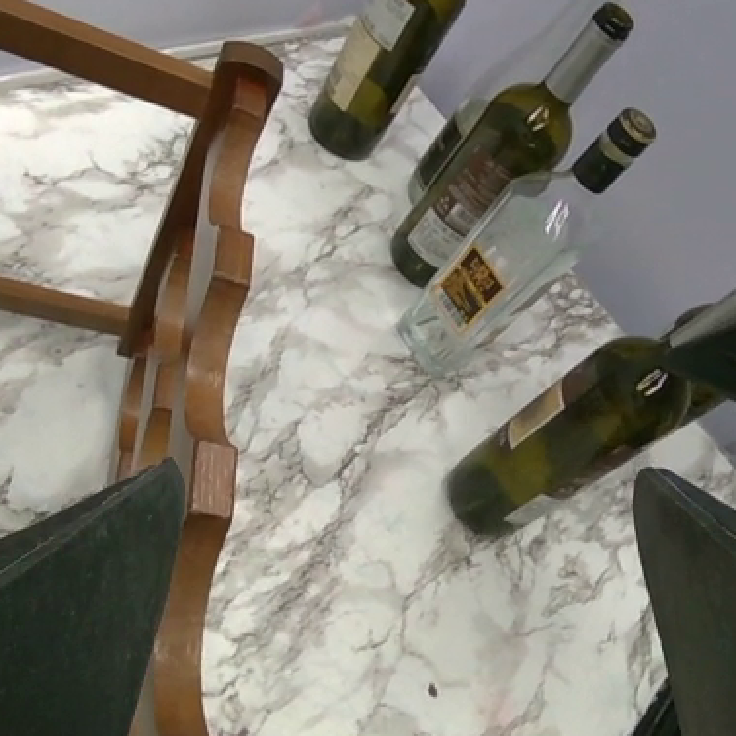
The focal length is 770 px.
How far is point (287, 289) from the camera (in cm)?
64.3
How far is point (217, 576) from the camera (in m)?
0.500
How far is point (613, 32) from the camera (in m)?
0.526
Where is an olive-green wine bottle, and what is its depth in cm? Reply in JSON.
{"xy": [520, 135], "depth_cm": 58.4}
